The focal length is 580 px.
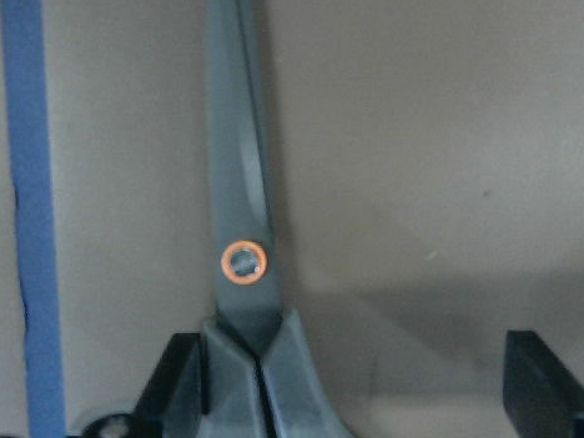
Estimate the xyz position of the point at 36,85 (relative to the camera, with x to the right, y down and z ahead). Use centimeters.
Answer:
(-6.3, -3.3, 14.2)

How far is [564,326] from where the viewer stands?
0.146 m

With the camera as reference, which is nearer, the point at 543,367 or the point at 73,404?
the point at 543,367

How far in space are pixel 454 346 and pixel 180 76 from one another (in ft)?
0.316

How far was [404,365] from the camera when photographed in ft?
0.488

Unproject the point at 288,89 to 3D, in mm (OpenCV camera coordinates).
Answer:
(-1, -32, 139)

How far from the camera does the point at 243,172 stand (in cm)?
14.0

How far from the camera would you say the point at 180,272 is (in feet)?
0.485

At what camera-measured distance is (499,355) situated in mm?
148

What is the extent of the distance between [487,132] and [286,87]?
5.0cm

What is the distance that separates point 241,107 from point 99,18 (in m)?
0.041

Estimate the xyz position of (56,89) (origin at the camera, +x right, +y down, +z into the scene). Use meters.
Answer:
(-0.058, -0.032, 0.142)

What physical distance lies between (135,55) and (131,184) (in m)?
0.032

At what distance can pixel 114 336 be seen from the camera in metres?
0.151

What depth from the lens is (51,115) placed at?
0.143m

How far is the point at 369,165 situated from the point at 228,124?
36 millimetres

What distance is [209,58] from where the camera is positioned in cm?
13.8

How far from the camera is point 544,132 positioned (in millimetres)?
139

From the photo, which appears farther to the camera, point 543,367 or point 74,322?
point 74,322

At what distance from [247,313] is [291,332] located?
1.2cm
